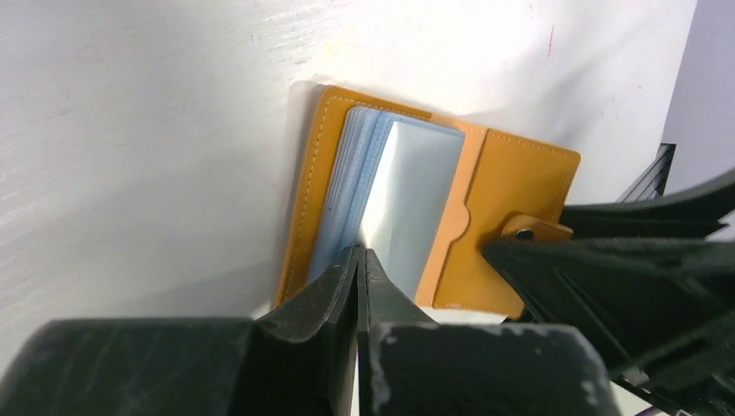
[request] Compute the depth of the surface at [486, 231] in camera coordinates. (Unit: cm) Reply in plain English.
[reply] Depth: 20.1 cm.
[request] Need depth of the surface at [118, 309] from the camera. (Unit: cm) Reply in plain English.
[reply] Roughly 11.3 cm.
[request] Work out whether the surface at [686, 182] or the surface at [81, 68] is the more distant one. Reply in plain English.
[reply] My answer is the surface at [686, 182].
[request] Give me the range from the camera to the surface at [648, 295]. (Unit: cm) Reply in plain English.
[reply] It's 15.8 cm away.
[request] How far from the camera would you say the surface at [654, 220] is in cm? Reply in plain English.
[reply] Depth: 20.5 cm.
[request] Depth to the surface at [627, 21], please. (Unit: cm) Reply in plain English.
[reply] That's 29.2 cm.
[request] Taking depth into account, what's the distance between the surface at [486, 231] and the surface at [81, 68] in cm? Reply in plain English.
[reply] 17.8 cm
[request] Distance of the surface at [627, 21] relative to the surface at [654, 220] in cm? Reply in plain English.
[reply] Roughly 18.3 cm in a straight line.
